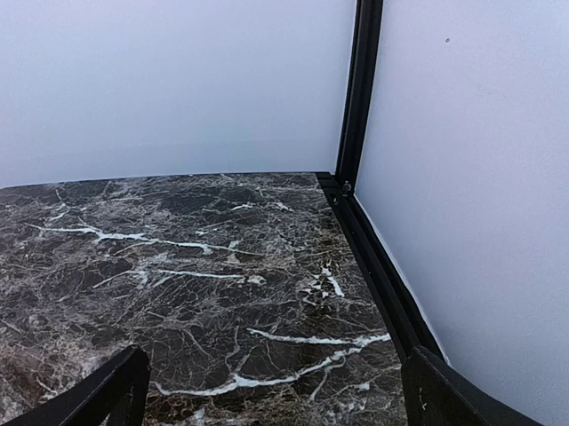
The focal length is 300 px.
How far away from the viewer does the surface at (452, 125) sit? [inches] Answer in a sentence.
Along the camera's viewing axis, the surface at (452, 125) is 10 in out.

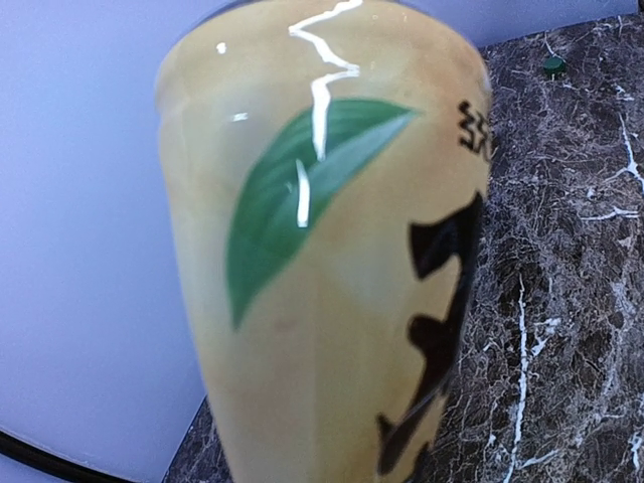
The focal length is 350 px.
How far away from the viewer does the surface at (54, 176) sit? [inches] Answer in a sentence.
Along the camera's viewing axis, the surface at (54, 176) is 18 in out.

